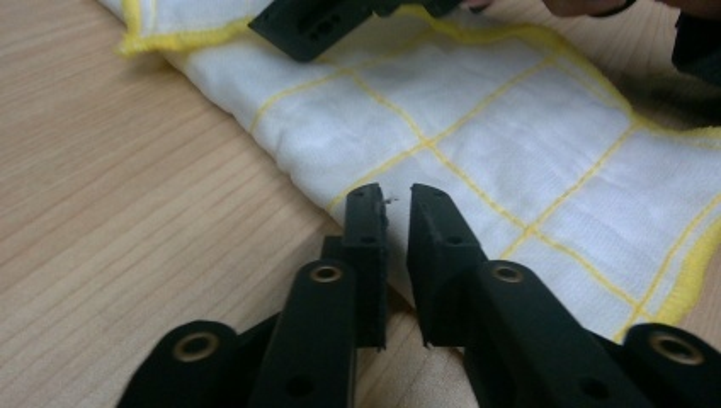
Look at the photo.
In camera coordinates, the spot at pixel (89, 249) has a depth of 4.4 inches.
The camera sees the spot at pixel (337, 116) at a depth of 5.2 inches.
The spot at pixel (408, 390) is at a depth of 3.9 inches.
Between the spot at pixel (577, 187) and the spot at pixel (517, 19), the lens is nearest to the spot at pixel (577, 187).
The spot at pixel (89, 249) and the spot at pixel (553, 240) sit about 5.7 inches from each other.
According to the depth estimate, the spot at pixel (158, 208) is 4.8 inches from the camera.
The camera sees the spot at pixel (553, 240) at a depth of 4.6 inches.
